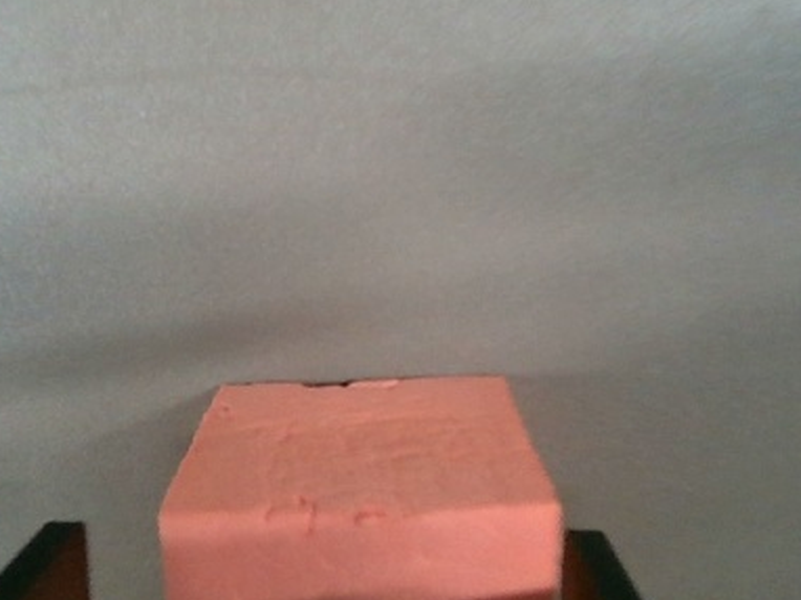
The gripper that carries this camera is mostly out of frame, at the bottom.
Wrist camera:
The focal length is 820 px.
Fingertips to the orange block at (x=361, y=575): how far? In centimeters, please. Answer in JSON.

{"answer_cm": 5}

